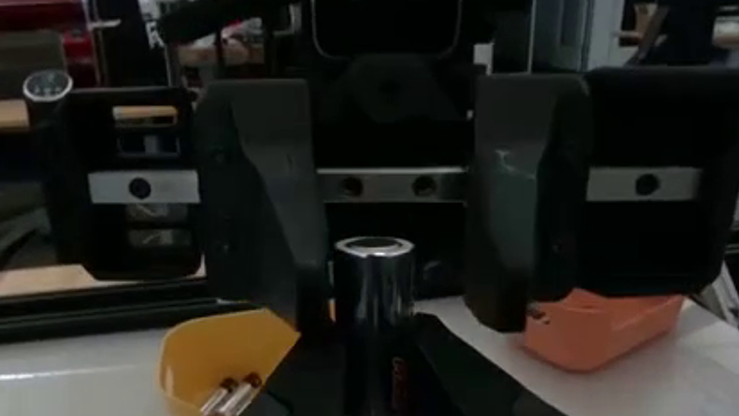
<question>Between point column 198, row 334 and point column 420, row 115, which is at greater depth?
[1] point column 198, row 334 [2] point column 420, row 115</question>
<answer>1</answer>
<question>What distance separates point column 70, row 26 from the camera?
[1] 320 cm [2] 179 cm</question>
<answer>1</answer>
<question>Is point column 268, row 131 in excess of 9.1 cm from the lens?
[1] No [2] Yes</question>
<answer>2</answer>
<question>Identify whichever of point column 382, row 370 and point column 608, row 329 lies farther from the camera.
[1] point column 608, row 329 [2] point column 382, row 370</question>
<answer>1</answer>
<question>How far is point column 225, row 311 from me, looking through this camera?
[1] 53 cm [2] 35 cm</question>
<answer>1</answer>
